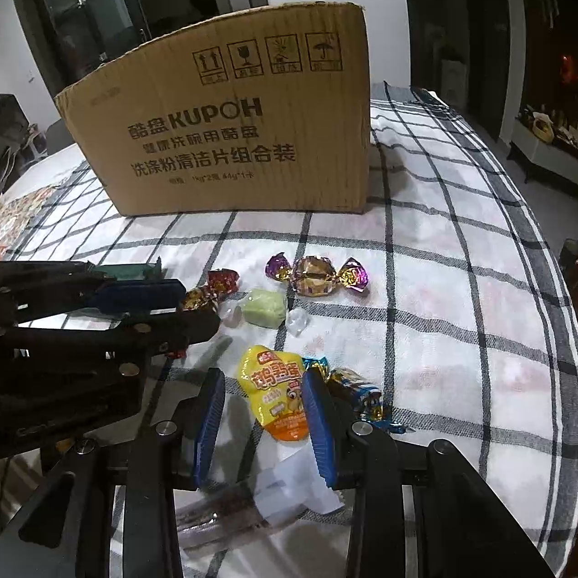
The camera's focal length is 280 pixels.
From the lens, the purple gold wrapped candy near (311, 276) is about 151 mm away.
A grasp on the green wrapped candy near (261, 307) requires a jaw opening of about 25 mm.
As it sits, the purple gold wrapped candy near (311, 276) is 19 mm tall.
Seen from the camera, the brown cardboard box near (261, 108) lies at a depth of 138 mm.
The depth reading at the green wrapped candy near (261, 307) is 154 mm.
